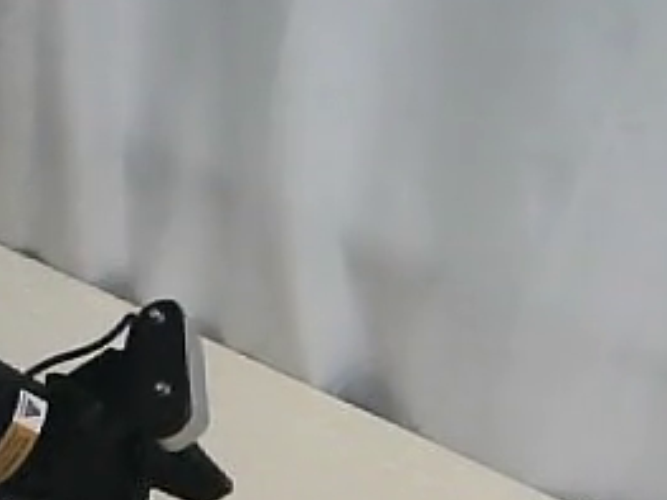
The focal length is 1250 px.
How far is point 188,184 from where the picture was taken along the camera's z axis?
828 mm

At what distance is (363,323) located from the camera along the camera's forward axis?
80.7cm

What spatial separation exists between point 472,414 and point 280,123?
221 mm

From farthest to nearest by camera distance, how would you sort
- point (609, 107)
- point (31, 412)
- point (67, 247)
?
point (67, 247)
point (609, 107)
point (31, 412)

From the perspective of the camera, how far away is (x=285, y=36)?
74.8 centimetres

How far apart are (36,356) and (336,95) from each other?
269 mm

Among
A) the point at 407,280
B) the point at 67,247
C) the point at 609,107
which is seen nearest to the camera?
the point at 609,107

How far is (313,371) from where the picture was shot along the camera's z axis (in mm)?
845

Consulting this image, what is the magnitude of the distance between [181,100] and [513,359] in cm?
26.6

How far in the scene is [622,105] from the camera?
0.667m

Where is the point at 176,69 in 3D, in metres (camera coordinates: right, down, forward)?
(-0.099, -0.113, 0.795)

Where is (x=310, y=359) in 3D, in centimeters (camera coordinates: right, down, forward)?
(-1.5, 7.4, 84.2)

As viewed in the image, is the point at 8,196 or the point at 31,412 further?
the point at 8,196

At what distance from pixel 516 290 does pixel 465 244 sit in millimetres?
41

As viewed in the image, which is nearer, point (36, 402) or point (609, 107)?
point (36, 402)

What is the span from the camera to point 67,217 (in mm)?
897

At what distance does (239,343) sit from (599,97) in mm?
322

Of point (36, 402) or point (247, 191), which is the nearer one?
point (36, 402)

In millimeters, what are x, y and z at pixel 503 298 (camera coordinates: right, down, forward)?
(102, 29, 749)

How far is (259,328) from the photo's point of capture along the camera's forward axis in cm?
85.3

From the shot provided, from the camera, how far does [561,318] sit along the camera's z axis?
736 millimetres

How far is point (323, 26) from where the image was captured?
733 millimetres

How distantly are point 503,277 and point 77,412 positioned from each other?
293mm
